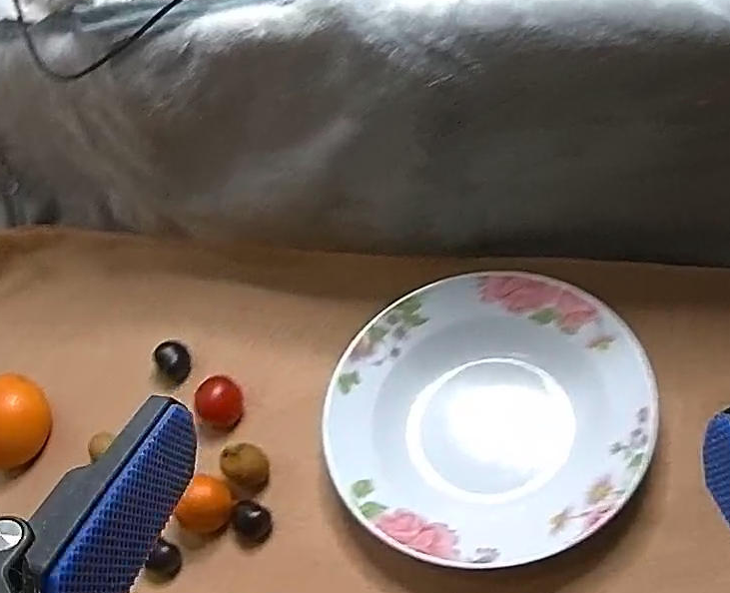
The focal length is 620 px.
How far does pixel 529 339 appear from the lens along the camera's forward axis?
1.170ft

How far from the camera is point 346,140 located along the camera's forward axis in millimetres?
338

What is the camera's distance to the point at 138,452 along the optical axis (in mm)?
95

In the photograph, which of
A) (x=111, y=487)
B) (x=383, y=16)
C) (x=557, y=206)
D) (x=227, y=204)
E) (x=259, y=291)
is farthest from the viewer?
(x=259, y=291)

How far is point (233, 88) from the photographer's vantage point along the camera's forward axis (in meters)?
0.349

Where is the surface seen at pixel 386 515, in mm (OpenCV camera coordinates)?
(9, 113, 304)

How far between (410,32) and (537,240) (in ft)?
0.507

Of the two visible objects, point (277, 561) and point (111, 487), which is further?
point (277, 561)

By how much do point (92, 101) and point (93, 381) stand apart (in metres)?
0.205

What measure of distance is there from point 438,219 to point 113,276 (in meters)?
0.292

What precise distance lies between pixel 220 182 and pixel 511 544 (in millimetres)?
286

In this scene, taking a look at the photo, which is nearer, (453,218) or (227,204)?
(453,218)

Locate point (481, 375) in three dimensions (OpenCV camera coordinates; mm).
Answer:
(68, 47, 358)

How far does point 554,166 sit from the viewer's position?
12.59 inches

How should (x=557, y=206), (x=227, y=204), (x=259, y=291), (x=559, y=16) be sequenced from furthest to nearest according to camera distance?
(x=259, y=291) → (x=227, y=204) → (x=557, y=206) → (x=559, y=16)

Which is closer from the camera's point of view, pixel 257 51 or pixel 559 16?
pixel 559 16

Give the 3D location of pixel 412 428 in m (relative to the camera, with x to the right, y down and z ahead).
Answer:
(0.026, 0.076, 0.350)

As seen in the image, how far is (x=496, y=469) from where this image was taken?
32.3 cm

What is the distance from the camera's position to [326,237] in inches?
15.94

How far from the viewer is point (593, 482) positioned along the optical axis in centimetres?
28.8

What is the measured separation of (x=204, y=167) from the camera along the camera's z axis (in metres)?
0.399

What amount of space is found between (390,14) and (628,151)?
145mm

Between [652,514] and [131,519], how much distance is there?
28.1 cm
